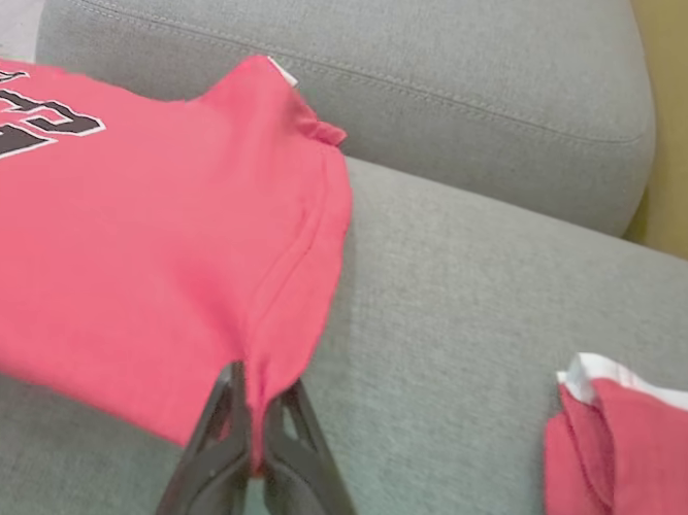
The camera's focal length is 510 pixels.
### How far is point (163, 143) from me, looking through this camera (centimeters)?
About 23.3 centimeters.

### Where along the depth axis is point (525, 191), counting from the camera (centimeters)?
About 44.8 centimeters.

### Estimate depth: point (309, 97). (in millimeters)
About 431 millimeters.

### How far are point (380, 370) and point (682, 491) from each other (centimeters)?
About 9.6 centimeters.

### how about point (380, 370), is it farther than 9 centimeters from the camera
Yes.

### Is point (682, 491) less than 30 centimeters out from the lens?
Yes.

